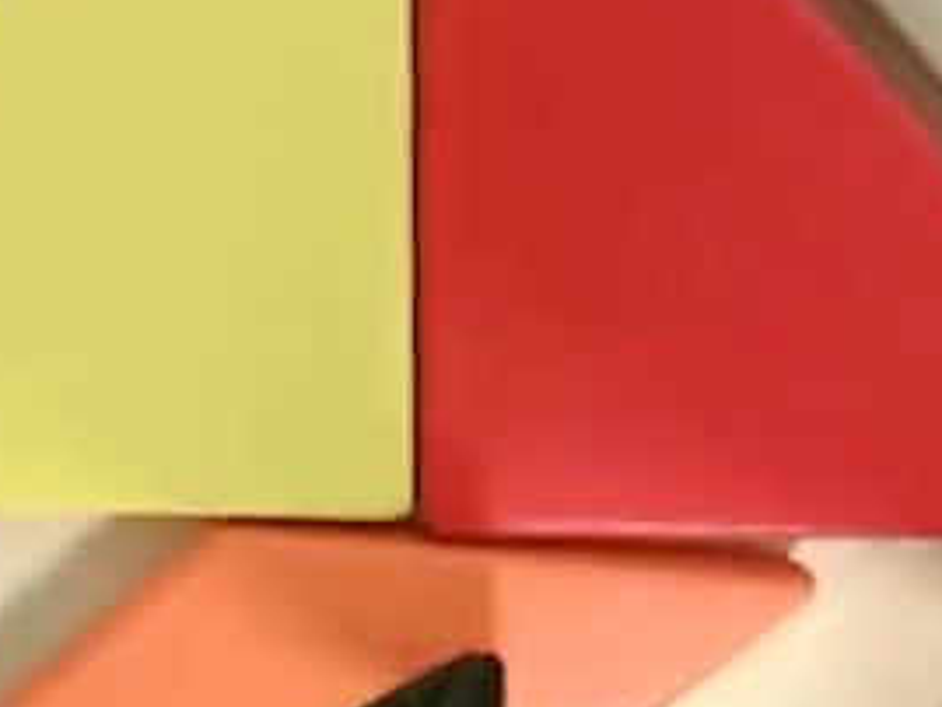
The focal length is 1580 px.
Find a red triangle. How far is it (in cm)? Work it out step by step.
Location: (723, 302)
Endpoints: (421, 452), (858, 54)
Size in the image = sqrt((858 - 421)^2 + (452 - 54)^2) = 591 px
Actual size ≈ 4.5 cm
Depth = focal length * actual size / size in the image = 1580 * 4.5 / 591 = 12.0 cm
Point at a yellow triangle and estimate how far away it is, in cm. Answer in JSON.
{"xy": [92, 267], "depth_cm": 11.9}
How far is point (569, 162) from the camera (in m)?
0.118
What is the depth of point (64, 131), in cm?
11.7
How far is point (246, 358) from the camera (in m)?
0.120
